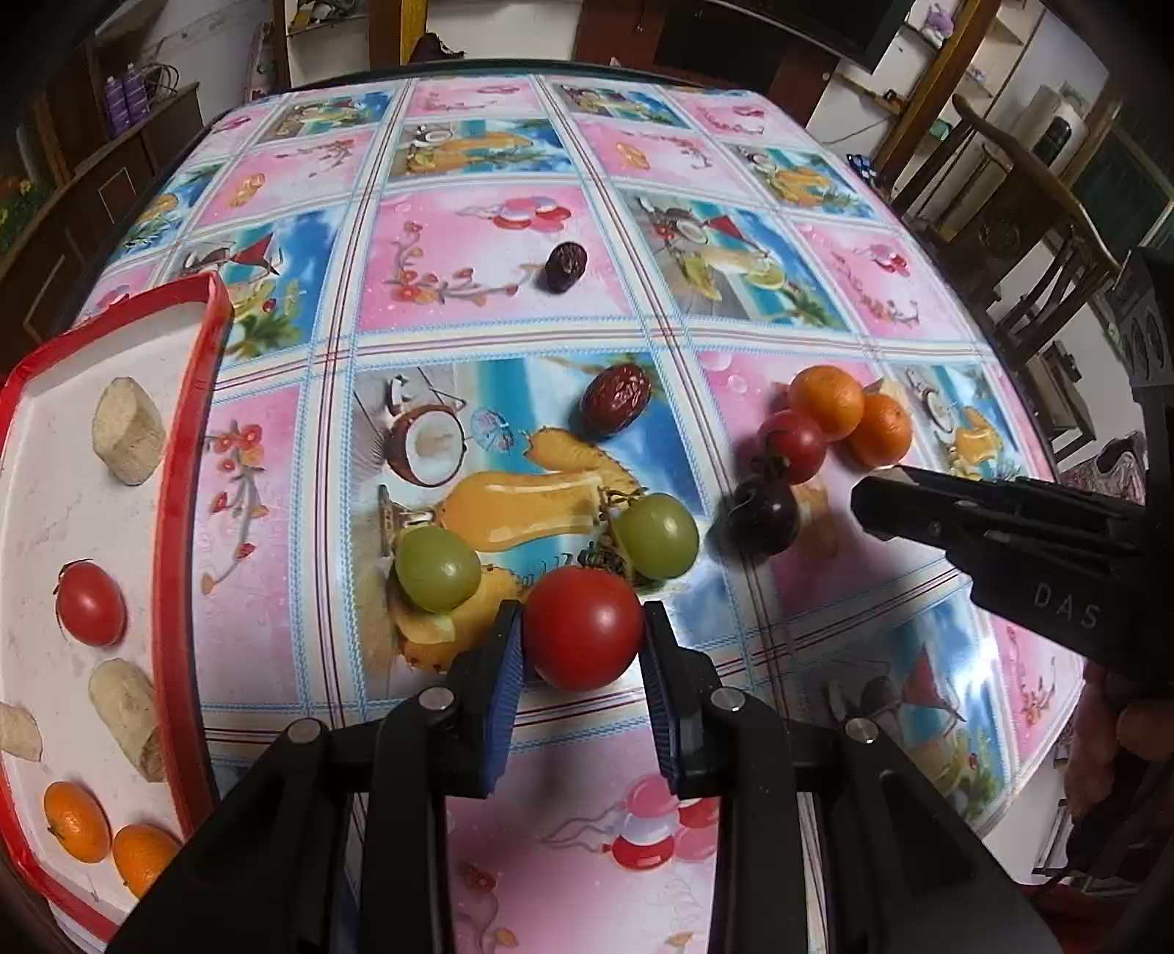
Question: narrower than 40mm, the red date at (617,397)? Return a boolean.
Answer: True

Question: Any idea how wide the red tomato is?
Answer: It's about 29mm across.

Question: Compute the depth of the red tomato in camera coordinates.
Answer: I'd say 98mm.

Question: Give me the depth of the darker date at (566,266).
Answer: About 183mm.

